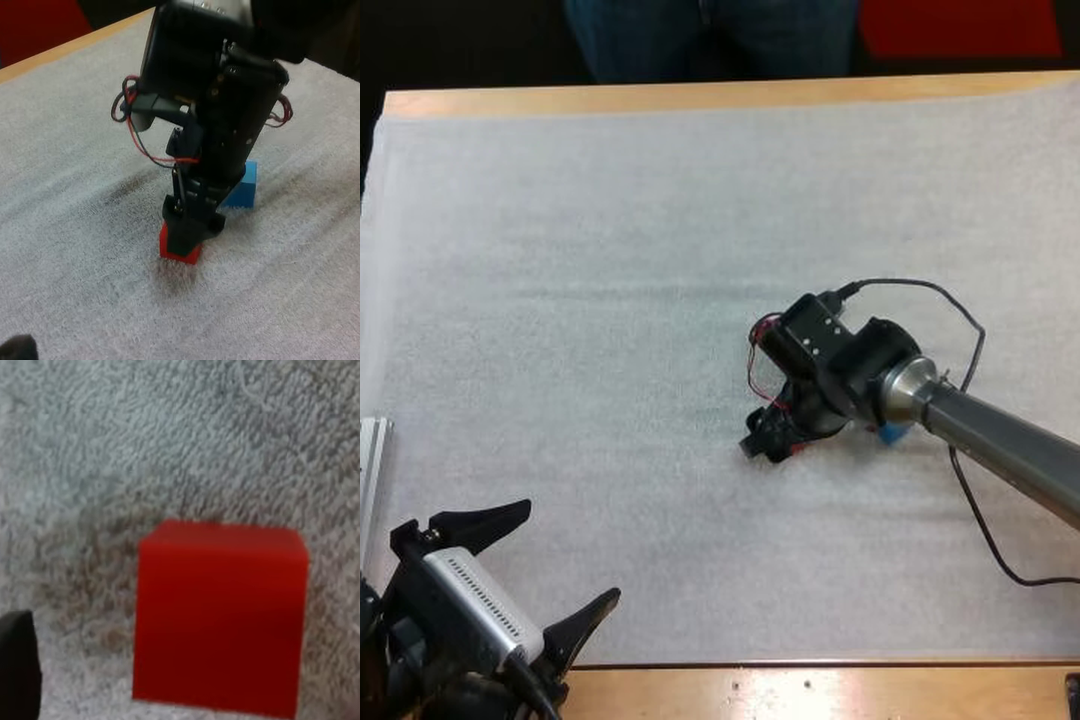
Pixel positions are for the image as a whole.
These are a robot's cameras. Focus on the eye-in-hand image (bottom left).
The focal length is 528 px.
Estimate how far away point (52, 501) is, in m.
0.153
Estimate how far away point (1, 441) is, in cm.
15.1
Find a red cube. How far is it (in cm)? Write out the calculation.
Location: (220, 616)
Edges: (135, 610), (303, 625)
Size in the image = √((303 - 135)² + (625 - 610)²) = 169 px
Real size ≈ 3.8 cm
Depth = focal length × real size / size in the image = 528 × 3.8 / 169 = 11.9 cm
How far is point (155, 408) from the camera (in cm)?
14.7
